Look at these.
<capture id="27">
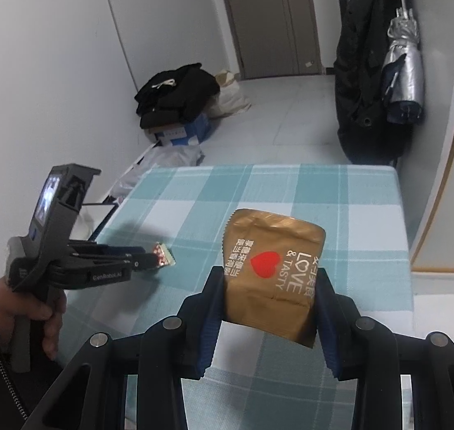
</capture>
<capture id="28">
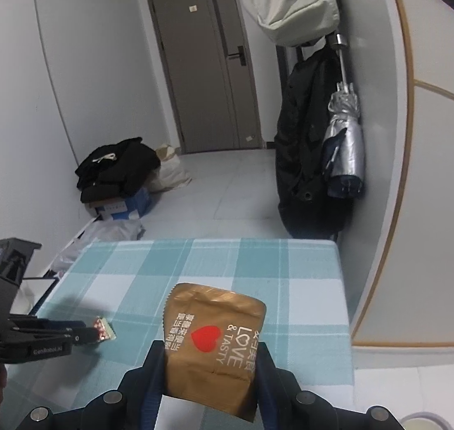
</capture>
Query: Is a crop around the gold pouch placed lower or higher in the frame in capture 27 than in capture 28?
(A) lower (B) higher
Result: (B)
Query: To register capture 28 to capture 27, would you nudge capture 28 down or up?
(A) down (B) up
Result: (B)
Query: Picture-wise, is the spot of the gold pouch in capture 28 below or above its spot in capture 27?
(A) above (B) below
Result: (B)
